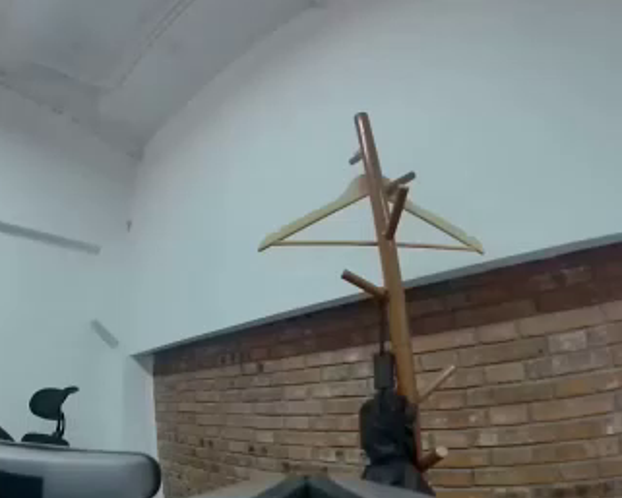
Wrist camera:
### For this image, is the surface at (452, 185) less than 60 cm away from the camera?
No

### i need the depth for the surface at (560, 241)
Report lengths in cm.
60.4 cm

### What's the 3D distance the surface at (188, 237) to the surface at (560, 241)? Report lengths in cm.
150.7 cm

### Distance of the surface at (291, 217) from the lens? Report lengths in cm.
110.4 cm

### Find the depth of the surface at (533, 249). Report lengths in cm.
63.3 cm

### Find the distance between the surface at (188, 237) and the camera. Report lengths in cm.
147.7 cm

